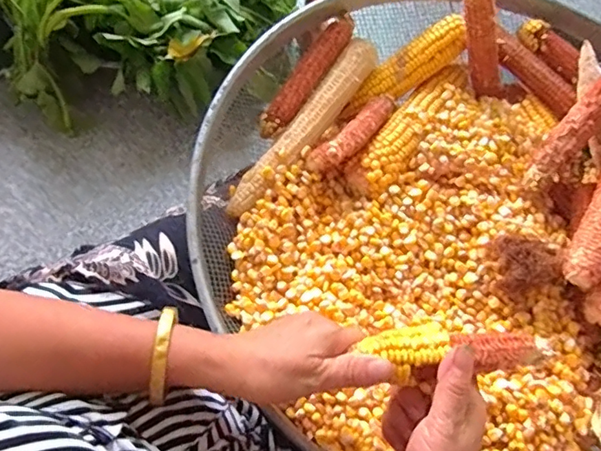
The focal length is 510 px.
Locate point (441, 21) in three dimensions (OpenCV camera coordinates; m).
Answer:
(0.148, -0.213, 0.538)

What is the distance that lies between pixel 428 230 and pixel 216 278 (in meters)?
0.20

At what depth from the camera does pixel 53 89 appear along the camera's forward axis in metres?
0.94

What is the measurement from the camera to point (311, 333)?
344 mm

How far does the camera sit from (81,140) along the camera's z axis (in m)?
0.95

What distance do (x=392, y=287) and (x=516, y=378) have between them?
0.13 m

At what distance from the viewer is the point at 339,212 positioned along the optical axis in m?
0.50

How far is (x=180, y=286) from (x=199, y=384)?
6.54 inches

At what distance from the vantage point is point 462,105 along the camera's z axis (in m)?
0.53

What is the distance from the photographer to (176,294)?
0.47m

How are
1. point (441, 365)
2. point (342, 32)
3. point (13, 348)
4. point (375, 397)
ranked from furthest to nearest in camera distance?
point (342, 32) > point (375, 397) > point (441, 365) > point (13, 348)

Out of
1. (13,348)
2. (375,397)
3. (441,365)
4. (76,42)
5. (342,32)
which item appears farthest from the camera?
(76,42)

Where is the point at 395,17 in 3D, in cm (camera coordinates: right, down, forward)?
(10.1, -22.3, 54.9)

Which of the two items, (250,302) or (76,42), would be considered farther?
(76,42)

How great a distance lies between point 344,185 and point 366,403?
0.22 meters

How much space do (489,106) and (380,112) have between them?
0.388ft

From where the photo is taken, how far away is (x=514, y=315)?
456mm

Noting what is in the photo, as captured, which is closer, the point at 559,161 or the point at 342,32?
the point at 559,161

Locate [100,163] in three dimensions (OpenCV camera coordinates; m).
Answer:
(-0.363, -0.113, 0.932)

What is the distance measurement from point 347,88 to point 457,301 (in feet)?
0.77

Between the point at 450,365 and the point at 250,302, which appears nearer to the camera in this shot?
the point at 450,365

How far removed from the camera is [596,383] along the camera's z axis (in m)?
0.44

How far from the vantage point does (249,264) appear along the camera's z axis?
46.3 cm
